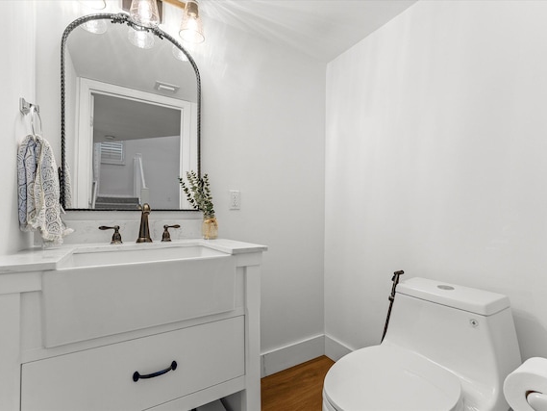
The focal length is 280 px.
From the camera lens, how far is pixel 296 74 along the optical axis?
199cm

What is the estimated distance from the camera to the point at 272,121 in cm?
187

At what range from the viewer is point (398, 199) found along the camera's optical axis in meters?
1.64

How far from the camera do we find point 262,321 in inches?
70.8

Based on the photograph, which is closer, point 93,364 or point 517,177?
point 93,364

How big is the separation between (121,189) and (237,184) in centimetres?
64

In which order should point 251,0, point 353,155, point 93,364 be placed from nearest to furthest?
point 93,364 < point 251,0 < point 353,155

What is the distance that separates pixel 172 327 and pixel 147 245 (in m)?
0.45

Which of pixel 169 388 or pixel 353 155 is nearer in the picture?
pixel 169 388

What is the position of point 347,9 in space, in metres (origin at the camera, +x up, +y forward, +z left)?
(1.10, 1.60, -0.41)

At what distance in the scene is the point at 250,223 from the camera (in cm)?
177

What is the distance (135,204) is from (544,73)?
1.85 meters

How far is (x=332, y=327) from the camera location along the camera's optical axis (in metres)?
2.03

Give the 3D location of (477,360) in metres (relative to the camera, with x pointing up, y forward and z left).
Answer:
(-0.56, 1.05, -0.74)

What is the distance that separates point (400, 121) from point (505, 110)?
489 millimetres

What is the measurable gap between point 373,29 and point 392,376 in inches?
73.6

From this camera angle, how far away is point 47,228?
1.04m

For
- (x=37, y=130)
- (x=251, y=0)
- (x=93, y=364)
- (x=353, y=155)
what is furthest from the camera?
(x=353, y=155)

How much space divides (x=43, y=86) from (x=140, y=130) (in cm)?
42

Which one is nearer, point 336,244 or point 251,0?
point 251,0

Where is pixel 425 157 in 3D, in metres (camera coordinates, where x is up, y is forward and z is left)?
(0.25, 1.51, -0.79)

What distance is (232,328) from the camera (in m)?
1.14

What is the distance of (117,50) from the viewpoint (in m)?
1.38
